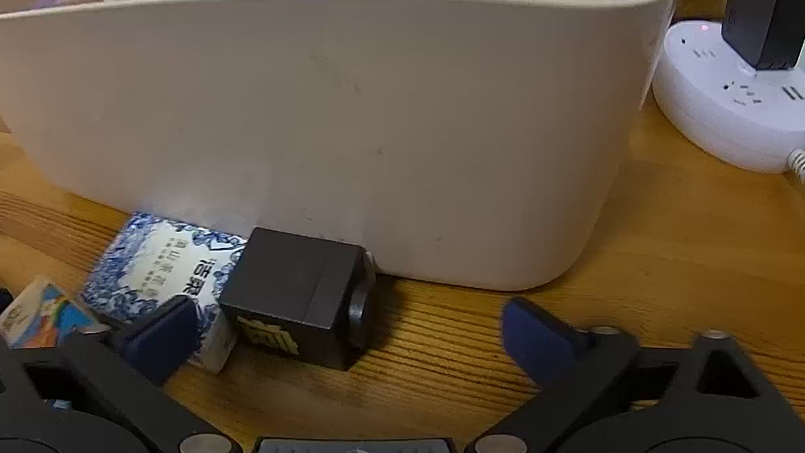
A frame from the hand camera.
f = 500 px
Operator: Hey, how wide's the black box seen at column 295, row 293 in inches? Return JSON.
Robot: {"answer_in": 1.8}
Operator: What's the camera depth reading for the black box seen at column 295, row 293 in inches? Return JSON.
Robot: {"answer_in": 5.9}
